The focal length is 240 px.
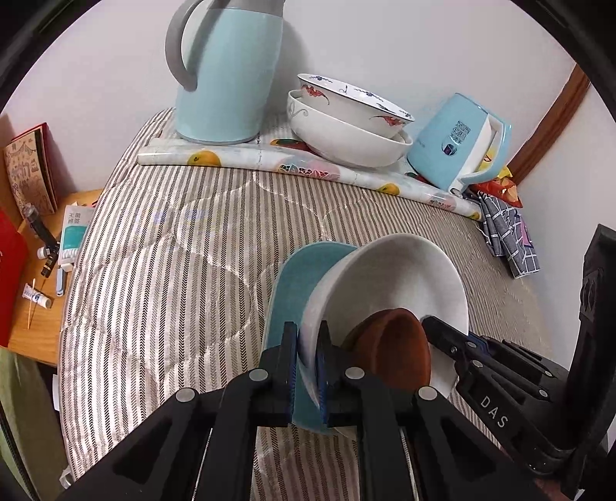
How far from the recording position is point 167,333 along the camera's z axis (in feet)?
0.486

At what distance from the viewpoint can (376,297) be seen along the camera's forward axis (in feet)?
0.518

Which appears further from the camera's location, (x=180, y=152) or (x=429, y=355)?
(x=180, y=152)

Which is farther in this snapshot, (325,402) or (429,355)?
(429,355)

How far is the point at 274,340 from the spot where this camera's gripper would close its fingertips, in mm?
21

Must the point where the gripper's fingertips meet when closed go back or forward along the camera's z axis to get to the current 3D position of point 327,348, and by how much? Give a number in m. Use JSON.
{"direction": "back", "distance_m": 0.039}

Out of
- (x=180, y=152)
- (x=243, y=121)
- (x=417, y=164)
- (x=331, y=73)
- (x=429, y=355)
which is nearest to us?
(x=429, y=355)

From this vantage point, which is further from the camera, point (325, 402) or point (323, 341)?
point (323, 341)

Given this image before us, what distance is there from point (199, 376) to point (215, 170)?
21.4 centimetres

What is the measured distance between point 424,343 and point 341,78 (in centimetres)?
42.0

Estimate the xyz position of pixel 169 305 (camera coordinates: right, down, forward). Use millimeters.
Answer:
(-103, 28, 159)

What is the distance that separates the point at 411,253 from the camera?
14.3 centimetres

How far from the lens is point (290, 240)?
22.5 cm

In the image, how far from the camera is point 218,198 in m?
0.223

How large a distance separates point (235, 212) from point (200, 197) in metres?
0.042

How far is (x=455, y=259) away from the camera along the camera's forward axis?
30.8cm

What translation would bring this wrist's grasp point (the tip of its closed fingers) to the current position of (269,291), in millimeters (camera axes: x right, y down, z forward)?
(-28, -15, 63)

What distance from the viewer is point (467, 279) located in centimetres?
29.6

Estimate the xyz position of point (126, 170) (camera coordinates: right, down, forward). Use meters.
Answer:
(-0.209, -0.115, 0.203)

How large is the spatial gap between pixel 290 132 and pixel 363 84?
6.95 inches

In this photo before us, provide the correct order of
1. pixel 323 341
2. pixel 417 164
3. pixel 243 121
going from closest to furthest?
1. pixel 323 341
2. pixel 243 121
3. pixel 417 164

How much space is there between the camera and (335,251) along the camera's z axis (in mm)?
182

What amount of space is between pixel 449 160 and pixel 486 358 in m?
0.383

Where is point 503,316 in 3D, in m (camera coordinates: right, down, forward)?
(0.341, 0.083, 0.291)

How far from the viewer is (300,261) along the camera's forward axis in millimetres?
172

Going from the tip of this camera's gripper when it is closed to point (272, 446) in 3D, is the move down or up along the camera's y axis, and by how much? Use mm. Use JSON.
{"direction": "down", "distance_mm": 91}

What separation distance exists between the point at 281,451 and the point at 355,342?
0.103 meters
